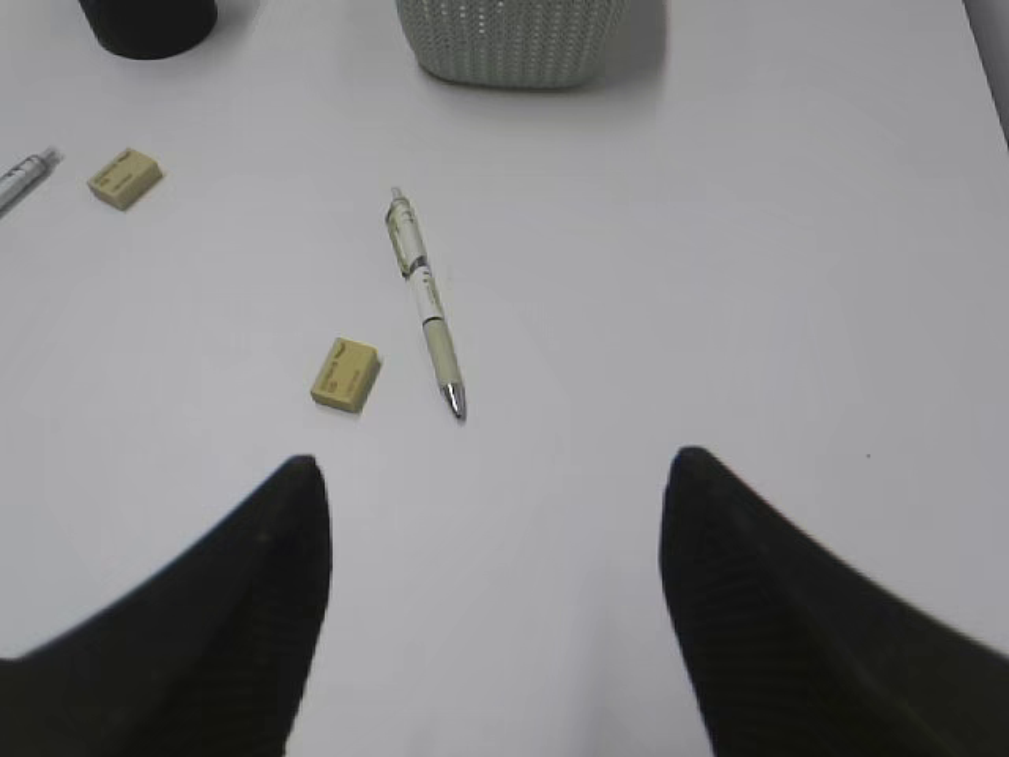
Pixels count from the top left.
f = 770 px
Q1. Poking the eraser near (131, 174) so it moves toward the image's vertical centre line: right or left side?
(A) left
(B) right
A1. A

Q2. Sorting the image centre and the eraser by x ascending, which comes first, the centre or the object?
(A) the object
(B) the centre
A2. A

